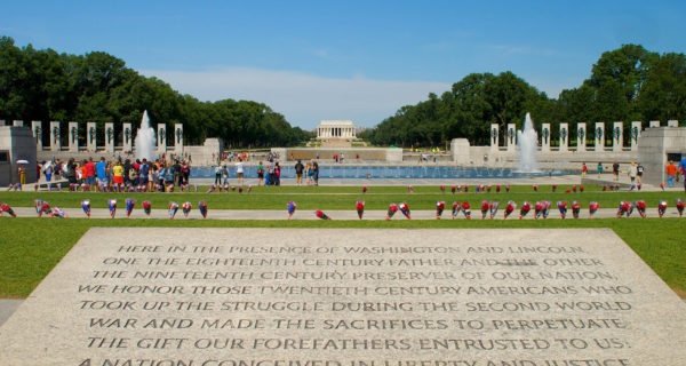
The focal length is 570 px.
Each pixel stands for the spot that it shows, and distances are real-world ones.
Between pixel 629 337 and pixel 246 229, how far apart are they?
236 inches

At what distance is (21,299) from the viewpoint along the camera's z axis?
31.0ft

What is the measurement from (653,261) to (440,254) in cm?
479

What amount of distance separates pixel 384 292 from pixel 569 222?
702cm

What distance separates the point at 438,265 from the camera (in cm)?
848

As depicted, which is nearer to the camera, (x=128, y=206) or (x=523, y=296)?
(x=523, y=296)

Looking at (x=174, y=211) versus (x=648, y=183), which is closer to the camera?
(x=174, y=211)

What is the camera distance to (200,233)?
30.8 ft

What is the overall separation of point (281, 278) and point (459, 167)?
60.8 metres

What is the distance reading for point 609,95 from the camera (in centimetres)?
7875

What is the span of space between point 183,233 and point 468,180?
107 ft

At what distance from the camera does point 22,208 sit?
18.4 metres

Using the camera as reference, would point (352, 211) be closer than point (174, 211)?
No

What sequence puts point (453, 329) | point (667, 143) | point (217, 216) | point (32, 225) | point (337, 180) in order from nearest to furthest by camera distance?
point (453, 329) < point (32, 225) < point (217, 216) < point (667, 143) < point (337, 180)

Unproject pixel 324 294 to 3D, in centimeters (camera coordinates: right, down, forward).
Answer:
(-26, 156, 791)

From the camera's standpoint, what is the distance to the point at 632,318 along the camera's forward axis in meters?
7.55

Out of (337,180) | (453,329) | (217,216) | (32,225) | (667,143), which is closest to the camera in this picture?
(453,329)

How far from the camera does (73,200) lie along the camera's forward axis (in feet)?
70.2

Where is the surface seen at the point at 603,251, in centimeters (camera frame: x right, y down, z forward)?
(407, 106, 887)

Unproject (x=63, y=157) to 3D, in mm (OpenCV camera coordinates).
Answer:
(-34559, -3180, 70062)

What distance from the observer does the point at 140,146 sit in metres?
67.2

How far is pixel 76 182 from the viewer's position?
2925cm

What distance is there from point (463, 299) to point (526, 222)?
5861mm
